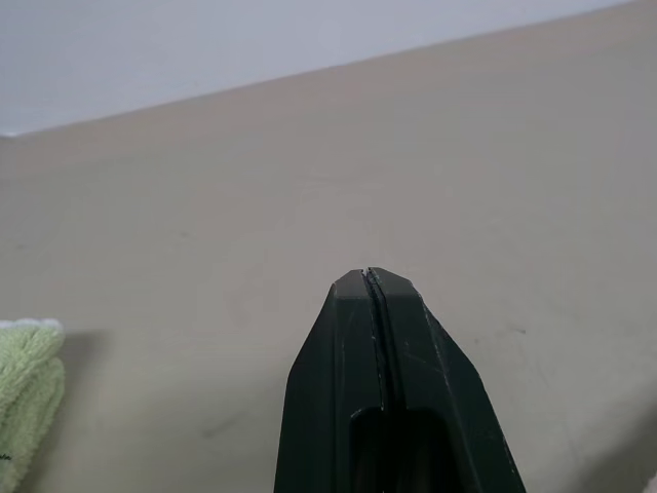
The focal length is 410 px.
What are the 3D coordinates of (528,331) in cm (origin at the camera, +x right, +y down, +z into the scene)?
(8.5, 3.5, 17.1)

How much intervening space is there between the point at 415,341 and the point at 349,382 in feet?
0.046

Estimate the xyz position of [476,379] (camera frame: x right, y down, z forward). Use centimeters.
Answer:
(2.4, 2.1, 6.5)

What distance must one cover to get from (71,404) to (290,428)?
0.171 m

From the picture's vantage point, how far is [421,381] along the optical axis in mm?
62

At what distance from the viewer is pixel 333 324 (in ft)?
0.239

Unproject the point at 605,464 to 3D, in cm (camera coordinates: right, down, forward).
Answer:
(8.7, 6.9, 12.6)

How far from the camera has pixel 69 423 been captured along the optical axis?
17.6cm

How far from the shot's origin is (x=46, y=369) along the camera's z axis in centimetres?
16.7

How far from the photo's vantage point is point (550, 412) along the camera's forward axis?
143mm

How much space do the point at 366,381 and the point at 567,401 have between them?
0.396 ft

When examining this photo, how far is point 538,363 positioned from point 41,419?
0.645 feet

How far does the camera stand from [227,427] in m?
0.158

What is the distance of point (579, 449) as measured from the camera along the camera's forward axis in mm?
132

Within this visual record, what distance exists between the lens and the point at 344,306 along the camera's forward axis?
7.6cm

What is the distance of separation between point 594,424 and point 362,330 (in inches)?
4.63

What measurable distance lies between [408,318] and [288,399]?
0.081 ft

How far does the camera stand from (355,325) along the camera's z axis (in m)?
0.072
